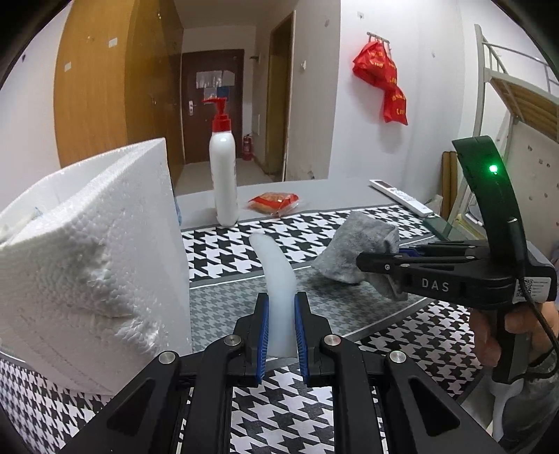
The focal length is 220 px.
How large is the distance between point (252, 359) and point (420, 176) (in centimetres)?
215.6

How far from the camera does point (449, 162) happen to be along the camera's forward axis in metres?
1.60

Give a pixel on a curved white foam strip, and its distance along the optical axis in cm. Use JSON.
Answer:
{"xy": [276, 265], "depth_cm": 13.7}

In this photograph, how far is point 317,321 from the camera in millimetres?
93

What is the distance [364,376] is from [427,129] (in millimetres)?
2094

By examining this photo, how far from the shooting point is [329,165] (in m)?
1.34

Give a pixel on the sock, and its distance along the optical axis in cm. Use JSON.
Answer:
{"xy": [353, 251], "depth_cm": 20.5}

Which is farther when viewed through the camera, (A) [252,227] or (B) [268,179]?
(B) [268,179]

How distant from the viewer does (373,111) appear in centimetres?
117.1

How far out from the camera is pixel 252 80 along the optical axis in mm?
2818

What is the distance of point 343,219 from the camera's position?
0.37 metres

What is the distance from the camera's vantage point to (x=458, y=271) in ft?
0.31

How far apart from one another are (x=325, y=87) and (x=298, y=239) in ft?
4.46

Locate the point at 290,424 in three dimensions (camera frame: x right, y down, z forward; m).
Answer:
(0.007, 0.138, 0.120)

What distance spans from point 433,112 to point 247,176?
7.708ft

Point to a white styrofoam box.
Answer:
(87, 262)

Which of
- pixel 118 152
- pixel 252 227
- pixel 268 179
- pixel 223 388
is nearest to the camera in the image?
pixel 223 388

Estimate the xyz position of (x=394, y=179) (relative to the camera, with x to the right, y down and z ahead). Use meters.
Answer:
(0.948, -0.534, 1.564)

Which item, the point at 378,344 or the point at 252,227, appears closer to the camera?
the point at 378,344

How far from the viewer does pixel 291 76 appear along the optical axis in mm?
1561
